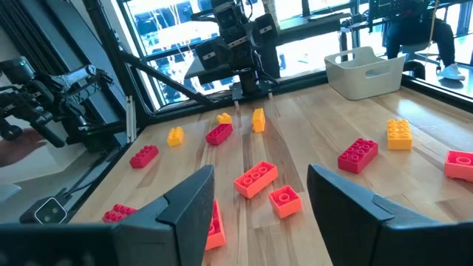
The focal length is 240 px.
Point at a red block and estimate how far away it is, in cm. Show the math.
Pixel: (360, 154)
Edge pixels: (349, 147), (366, 164)
Size in the image = √((366 − 349)² + (164 − 147)²) = 24 px
Real size ≈ 3.5 cm
Distance from the camera = focal length × real size / size in the image = 240 × 3.5 / 24 = 35.0 cm
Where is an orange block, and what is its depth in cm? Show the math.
Pixel: (256, 178)
Edge pixels: (239, 192), (274, 165)
Size in the image = √((274 − 239)² + (192 − 165)²) = 44 px
Real size ≈ 7.0 cm
Distance from the camera = focal length × real size / size in the image = 240 × 7.0 / 44 = 38.2 cm
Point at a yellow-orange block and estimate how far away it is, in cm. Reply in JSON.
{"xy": [400, 137], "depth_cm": 37.2}
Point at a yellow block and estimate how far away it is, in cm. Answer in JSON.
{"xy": [176, 133], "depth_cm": 60.7}
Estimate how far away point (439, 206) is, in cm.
26.9
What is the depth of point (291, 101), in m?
0.660
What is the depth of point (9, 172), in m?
1.833
